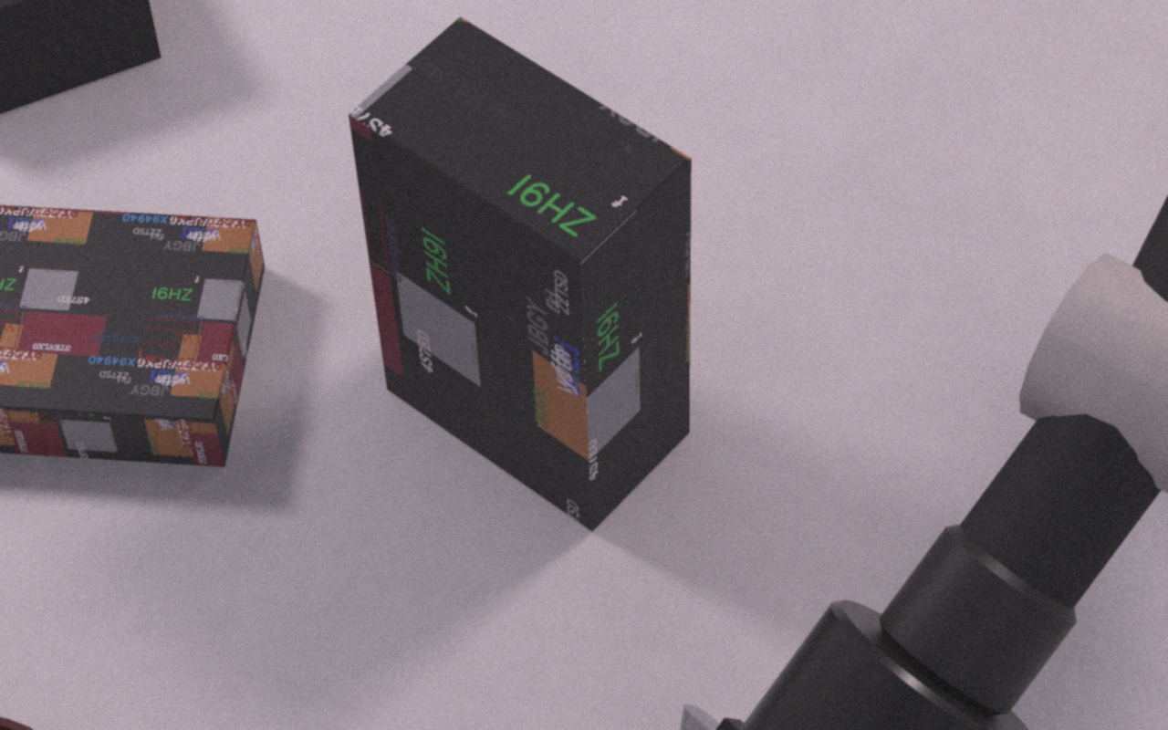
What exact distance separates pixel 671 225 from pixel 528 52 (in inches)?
10.19

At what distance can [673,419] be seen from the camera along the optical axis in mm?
1092

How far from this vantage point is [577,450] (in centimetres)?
104.9

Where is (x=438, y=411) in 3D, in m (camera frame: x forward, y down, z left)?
(1.109, 0.018, 0.056)

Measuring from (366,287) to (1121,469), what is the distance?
40.6 centimetres

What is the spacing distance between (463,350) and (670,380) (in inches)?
3.09

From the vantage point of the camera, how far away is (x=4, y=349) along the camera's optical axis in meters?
1.105

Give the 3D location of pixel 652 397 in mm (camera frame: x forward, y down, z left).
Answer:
(1064, 12, -26)

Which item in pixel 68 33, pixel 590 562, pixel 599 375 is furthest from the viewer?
pixel 68 33

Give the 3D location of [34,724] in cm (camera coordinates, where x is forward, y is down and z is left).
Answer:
(104.5, 13.1, 20.1)

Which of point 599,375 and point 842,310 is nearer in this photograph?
point 599,375

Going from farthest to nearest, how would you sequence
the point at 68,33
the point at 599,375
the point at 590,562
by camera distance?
the point at 68,33 → the point at 590,562 → the point at 599,375

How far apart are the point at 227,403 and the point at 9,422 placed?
8.3cm

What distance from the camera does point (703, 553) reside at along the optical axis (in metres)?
1.081

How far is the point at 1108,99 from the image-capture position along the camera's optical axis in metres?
1.209

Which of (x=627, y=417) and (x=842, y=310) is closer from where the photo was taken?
(x=627, y=417)

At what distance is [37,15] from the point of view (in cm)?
118.5

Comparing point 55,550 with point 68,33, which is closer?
point 55,550

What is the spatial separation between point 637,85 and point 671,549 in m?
0.235

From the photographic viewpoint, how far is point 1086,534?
0.849 meters

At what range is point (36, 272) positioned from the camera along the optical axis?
3.699ft

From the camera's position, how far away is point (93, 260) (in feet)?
3.708

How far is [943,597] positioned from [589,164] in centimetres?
21.3
